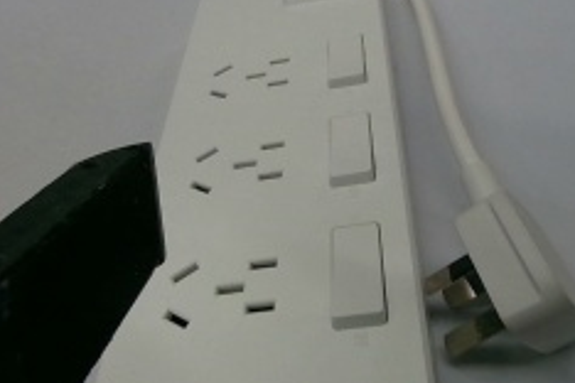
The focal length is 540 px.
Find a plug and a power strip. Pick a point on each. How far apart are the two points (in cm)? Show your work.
Plug: at (512, 271), depth ≈ 12.7 cm
Power strip: at (271, 330), depth ≈ 13.6 cm
Difference in the image plane ≈ 6.1 cm
Depth difference = 13.6 - 12.7 = 0.9 cm
Straight-line distance = √(difference in the image plane² + depth difference²) = √(6.1² + 0.9²) = 6.2 cm
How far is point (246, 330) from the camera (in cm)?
13.7
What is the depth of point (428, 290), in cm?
14.6
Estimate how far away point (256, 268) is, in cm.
15.1
